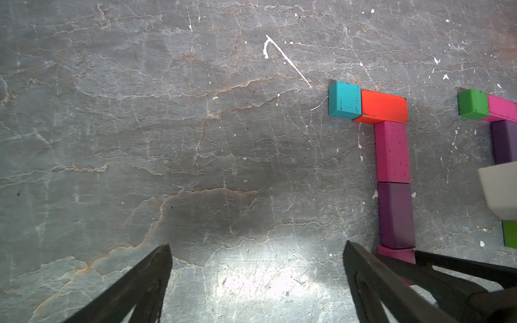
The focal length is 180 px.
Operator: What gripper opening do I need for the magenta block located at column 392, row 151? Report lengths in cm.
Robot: 3.3 cm
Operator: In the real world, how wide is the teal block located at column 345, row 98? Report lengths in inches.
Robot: 1.3 in
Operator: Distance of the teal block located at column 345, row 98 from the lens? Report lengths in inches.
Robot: 7.3 in
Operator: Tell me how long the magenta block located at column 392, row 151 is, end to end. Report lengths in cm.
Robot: 6.1 cm
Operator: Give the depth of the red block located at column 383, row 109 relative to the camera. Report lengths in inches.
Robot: 7.6 in
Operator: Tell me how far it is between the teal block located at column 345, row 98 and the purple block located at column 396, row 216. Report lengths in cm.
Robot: 12.1 cm
